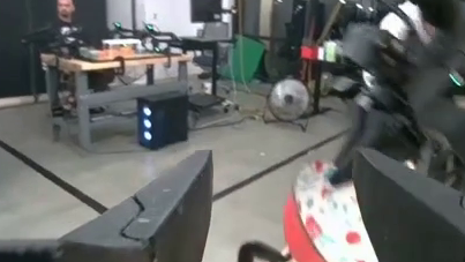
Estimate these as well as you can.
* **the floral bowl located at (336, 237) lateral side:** right
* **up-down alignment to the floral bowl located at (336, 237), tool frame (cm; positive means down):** 15.5
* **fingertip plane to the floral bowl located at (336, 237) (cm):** 15.6
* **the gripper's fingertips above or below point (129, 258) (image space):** above
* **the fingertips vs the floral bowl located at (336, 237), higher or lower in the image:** higher
